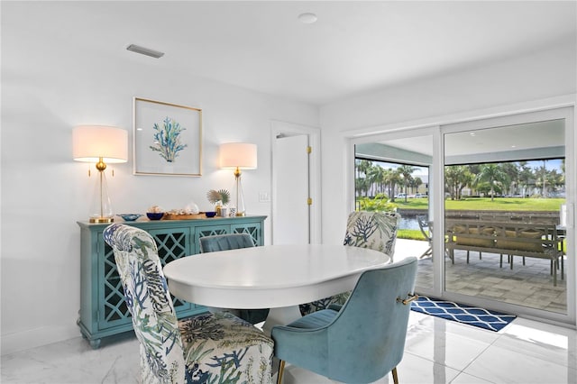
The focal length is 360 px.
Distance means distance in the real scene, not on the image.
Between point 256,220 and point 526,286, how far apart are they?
8.81ft

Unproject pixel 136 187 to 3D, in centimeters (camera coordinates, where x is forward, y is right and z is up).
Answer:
(331, -142, 5)

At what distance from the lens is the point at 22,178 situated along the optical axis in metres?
2.74

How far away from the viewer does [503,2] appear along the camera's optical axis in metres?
2.32

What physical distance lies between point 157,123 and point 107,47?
764mm

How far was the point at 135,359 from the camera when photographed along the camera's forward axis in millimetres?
2541

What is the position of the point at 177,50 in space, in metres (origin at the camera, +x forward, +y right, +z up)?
(3.04, -0.95, 1.21)

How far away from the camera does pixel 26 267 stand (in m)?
2.75

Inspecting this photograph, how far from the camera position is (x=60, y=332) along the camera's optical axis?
288 centimetres

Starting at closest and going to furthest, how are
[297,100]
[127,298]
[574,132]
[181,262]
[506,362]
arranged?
[127,298]
[181,262]
[506,362]
[574,132]
[297,100]

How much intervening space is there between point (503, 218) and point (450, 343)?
1.48 metres

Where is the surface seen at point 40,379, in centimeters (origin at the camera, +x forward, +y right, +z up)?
(226, -158, -119)

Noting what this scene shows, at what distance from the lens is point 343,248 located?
8.62ft

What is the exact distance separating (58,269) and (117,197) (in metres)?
0.74

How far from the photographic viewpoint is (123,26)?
2611mm

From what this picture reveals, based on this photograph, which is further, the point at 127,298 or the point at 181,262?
the point at 181,262

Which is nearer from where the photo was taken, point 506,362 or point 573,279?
point 506,362

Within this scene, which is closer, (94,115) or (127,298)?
(127,298)

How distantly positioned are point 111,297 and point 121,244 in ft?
5.34

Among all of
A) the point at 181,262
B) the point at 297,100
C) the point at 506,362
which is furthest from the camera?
the point at 297,100

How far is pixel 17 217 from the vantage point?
2719mm

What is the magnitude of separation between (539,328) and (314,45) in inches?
121

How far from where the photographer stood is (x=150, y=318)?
143cm
